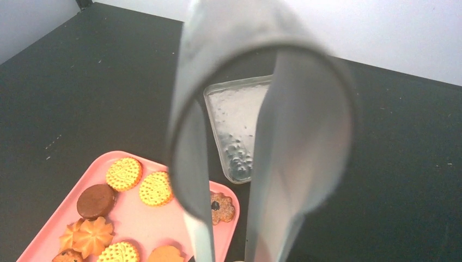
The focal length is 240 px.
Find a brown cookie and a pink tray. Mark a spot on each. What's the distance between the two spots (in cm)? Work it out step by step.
Brown cookie: at (97, 198), depth ~ 29.5 cm
Pink tray: at (148, 226), depth ~ 29.1 cm
Gap in the image plane ~ 7.4 cm
Depth gap = 29.5 - 29.1 = 0.4 cm
Distance = sqrt(gap in the image plane**2 + depth gap**2) = sqrt(7.4**2 + 0.4**2) = 7.4 cm
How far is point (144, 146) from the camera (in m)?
0.362
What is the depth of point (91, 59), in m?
0.494
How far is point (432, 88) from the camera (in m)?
0.420
